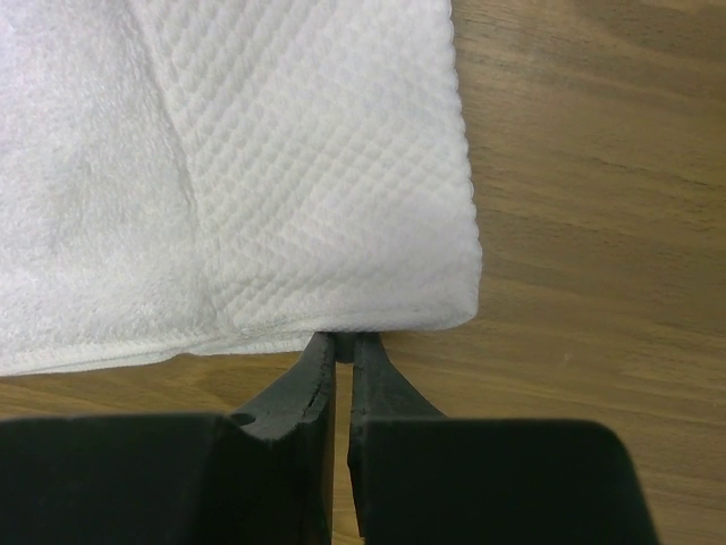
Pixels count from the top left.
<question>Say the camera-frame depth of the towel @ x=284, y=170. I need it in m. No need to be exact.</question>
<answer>It's about 0.11 m away.</answer>
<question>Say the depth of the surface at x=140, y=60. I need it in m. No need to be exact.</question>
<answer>It's about 0.10 m away.</answer>
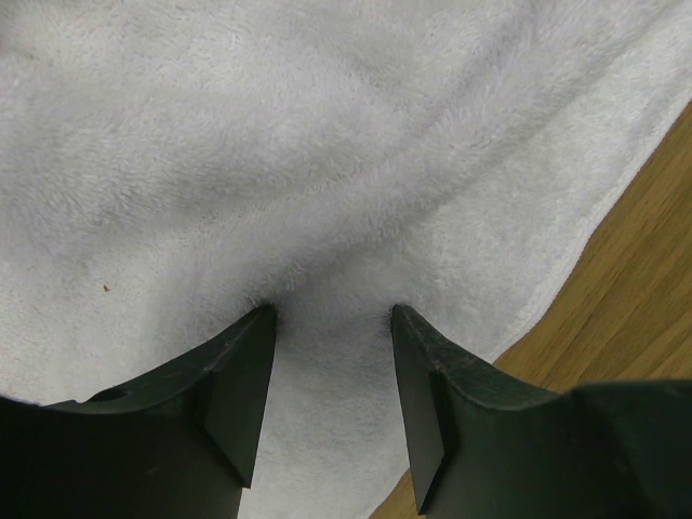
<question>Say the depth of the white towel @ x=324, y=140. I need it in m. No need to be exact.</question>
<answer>It's about 0.12 m away.</answer>
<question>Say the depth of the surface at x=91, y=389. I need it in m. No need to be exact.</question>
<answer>It's about 0.16 m away.</answer>
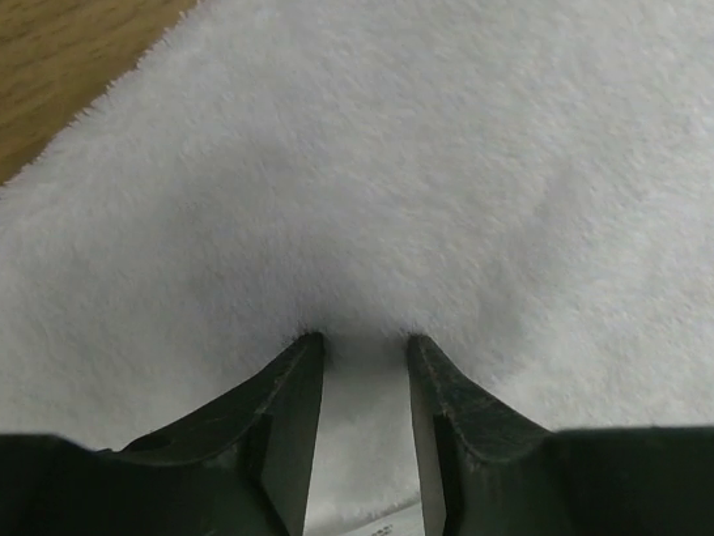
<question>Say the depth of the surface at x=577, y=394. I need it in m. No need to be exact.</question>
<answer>It's about 0.15 m away.</answer>
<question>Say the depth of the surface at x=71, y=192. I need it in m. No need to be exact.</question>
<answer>It's about 0.12 m away.</answer>
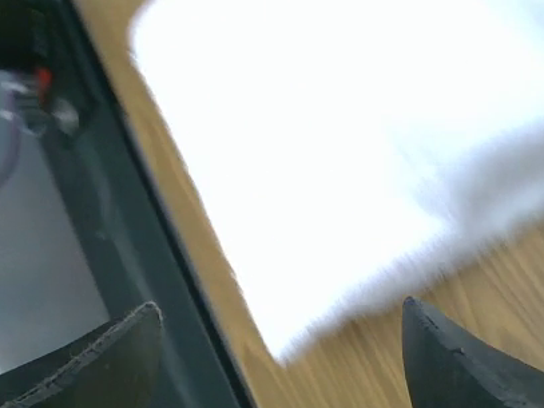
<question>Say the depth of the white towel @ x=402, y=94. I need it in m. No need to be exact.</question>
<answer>It's about 0.22 m away.</answer>
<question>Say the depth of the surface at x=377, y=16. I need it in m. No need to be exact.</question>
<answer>It's about 0.23 m away.</answer>
